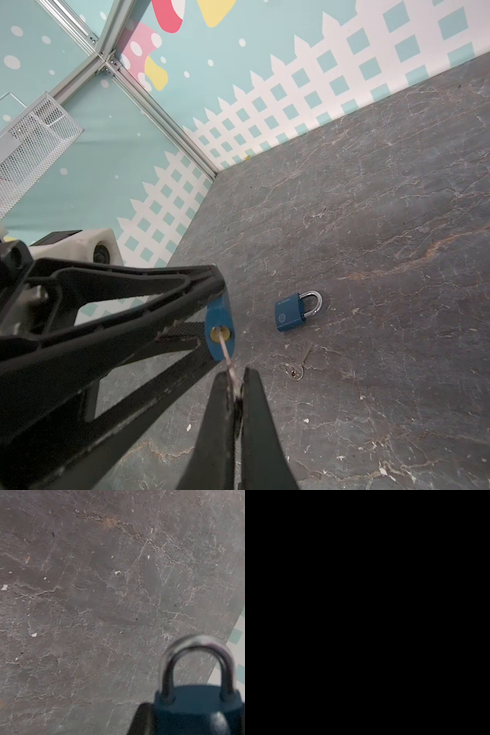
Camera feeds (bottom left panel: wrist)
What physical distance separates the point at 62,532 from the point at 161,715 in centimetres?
21.6

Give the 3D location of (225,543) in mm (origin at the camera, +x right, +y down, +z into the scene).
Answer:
(169, -104, 493)

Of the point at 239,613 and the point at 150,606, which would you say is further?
the point at 239,613

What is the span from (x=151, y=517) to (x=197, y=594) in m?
0.18

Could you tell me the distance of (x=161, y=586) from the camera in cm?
41.0

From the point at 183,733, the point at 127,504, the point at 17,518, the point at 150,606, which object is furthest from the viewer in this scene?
the point at 150,606

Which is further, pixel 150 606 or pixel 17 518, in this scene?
pixel 150 606

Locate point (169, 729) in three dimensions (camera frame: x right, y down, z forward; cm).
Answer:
(1.4, 2.9, 9.3)

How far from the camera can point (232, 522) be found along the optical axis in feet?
1.59

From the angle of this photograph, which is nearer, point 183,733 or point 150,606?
point 183,733

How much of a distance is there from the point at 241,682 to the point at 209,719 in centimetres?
61.0

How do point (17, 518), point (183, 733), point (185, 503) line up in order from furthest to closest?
point (185, 503), point (17, 518), point (183, 733)

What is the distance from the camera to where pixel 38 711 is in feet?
1.13

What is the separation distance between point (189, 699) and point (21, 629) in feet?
0.72

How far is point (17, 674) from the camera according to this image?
30.9 centimetres

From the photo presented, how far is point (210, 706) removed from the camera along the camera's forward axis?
9.1cm

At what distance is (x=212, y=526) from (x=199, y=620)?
5.92 inches

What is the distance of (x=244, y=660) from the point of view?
659 millimetres

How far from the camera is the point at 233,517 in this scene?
1.585 feet

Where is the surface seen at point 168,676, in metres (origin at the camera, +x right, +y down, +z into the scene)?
(0.014, 0.017, 0.097)

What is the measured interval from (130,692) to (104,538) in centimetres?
21.0

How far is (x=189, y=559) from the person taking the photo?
0.43 m

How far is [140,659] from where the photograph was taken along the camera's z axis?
0.44 m
